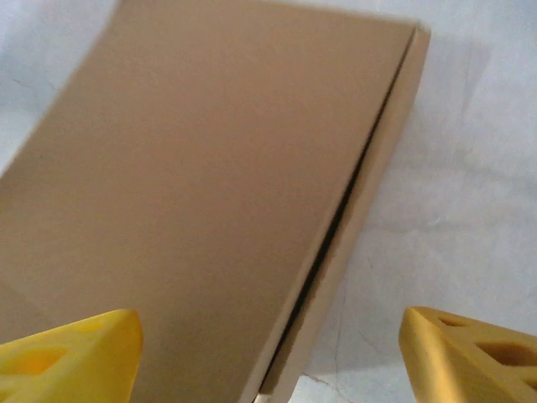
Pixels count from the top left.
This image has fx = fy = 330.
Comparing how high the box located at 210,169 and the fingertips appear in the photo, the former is higher.
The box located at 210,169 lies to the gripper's left.
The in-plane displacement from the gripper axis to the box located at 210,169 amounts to 0.022 meters to the left and 0.030 meters up.
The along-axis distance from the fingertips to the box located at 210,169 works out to 0.046 meters.
